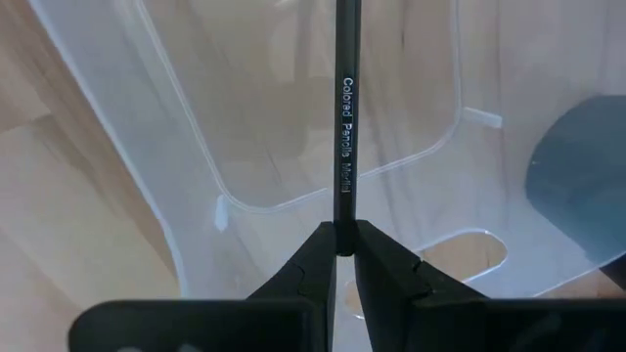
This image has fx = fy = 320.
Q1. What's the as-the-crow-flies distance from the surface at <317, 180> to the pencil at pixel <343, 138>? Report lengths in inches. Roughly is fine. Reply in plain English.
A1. In the real scene, the surface at <317, 180> and the pencil at pixel <343, 138> are separated by 2 inches, point to point.

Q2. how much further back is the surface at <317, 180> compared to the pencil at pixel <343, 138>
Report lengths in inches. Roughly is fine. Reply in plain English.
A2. The surface at <317, 180> sits deeper in the scene than the pencil at pixel <343, 138>, by 2 inches.

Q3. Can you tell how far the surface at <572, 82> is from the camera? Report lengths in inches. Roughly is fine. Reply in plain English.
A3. The range from the camera to the surface at <572, 82> is 7 inches.

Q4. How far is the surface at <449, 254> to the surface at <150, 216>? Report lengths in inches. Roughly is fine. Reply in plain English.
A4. In the real scene, the surface at <449, 254> and the surface at <150, 216> are separated by 7 inches, point to point.

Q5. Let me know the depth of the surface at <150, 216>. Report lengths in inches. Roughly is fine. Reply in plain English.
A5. The depth at the surface at <150, 216> is 5 inches.

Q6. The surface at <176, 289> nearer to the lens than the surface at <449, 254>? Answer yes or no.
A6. yes

